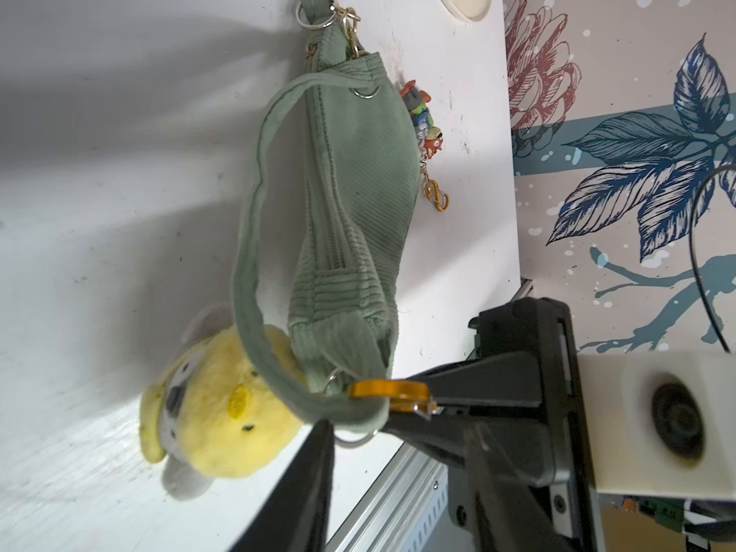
<question>Suppose the robot wants the yellow plush decoration @ 219,421 to leave its view as fast as possible. Should it rotate the camera right or left?</question>
<answer>Right.</answer>
<question>Turning the camera which way, right or left, would fail to move the yellow plush decoration @ 219,421 toward the centre of the frame?</question>
<answer>Right.</answer>
